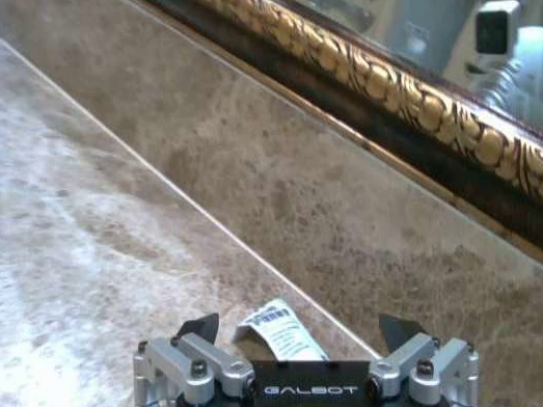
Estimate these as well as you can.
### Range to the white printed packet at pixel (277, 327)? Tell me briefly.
The distance from the camera to the white printed packet at pixel (277, 327) is 25.3 centimeters.

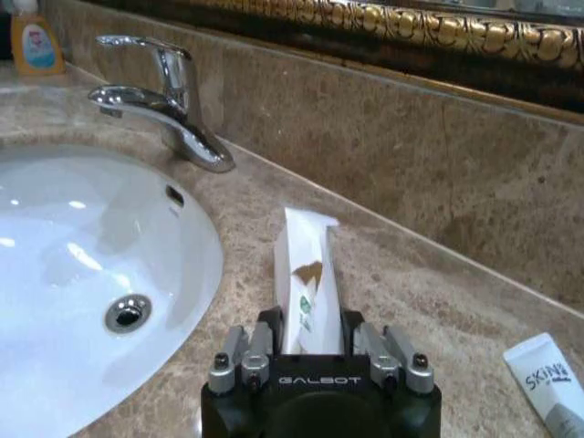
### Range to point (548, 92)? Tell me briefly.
The distance from the camera to point (548, 92) is 25.3 centimeters.

